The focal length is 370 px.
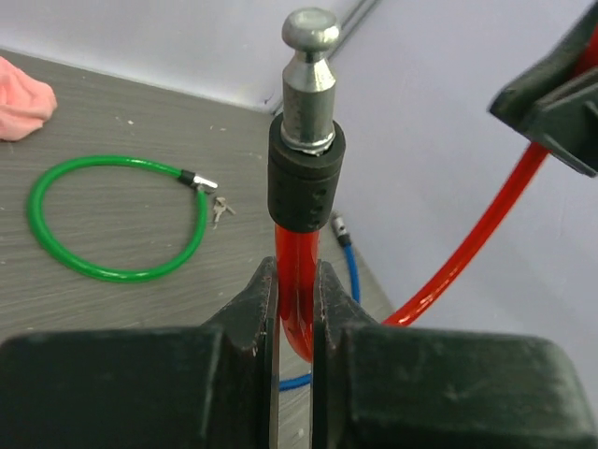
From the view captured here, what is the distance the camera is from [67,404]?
0.03 m

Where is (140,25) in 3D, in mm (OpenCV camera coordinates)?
(-257, -323, 586)

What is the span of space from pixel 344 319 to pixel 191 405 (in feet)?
0.19

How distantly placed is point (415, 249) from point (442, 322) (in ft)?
0.51

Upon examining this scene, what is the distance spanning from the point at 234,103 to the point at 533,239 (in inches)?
25.76

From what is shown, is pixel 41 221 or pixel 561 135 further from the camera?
pixel 41 221

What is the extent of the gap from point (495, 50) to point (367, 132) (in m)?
0.28

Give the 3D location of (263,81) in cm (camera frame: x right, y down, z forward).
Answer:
(-8.1, -33.1, 84.1)

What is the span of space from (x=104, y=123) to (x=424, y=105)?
0.58 meters

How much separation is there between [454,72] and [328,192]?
73.2 cm

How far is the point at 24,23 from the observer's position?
1.646 ft

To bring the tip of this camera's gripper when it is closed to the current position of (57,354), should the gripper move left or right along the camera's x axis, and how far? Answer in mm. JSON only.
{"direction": "left", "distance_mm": 20}

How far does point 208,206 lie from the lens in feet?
1.86

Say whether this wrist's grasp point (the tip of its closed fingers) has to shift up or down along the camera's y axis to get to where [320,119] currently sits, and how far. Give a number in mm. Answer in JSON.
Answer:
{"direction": "up", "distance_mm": 36}

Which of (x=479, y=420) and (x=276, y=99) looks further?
(x=276, y=99)

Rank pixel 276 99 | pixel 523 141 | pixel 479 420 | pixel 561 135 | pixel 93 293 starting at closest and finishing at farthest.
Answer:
pixel 479 420 < pixel 561 135 < pixel 93 293 < pixel 523 141 < pixel 276 99

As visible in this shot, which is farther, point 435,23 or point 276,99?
point 276,99

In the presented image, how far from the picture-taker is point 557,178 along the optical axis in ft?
1.98

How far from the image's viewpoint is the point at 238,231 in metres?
0.57

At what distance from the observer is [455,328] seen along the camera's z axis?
2.368 feet

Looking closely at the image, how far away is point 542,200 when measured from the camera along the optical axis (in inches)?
24.37

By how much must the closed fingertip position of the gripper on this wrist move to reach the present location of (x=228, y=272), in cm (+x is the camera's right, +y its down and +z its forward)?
(-9.6, 4.8, 36.1)

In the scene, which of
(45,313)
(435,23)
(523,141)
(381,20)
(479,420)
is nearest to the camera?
(479,420)

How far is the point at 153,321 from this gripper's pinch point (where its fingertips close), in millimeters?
308

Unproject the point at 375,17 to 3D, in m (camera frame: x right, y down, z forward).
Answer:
(0.163, -0.447, 0.779)

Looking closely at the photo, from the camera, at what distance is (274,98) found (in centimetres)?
90.6

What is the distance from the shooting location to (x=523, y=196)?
25.00 inches
